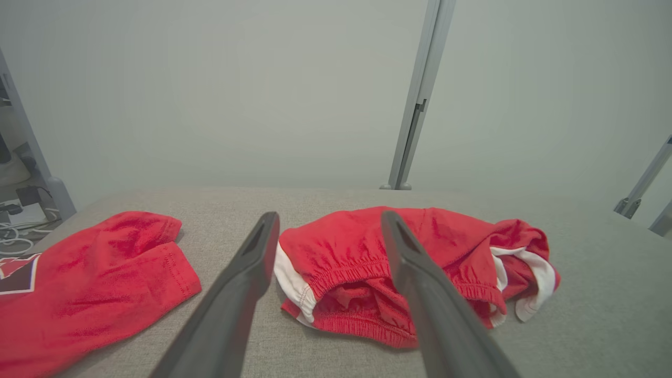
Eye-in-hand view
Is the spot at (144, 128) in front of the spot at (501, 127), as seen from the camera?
Yes.
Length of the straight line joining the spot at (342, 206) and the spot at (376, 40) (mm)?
Around 450 mm, point to point.
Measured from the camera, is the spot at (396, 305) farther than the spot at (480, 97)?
No.
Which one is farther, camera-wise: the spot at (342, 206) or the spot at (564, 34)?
That's the spot at (564, 34).
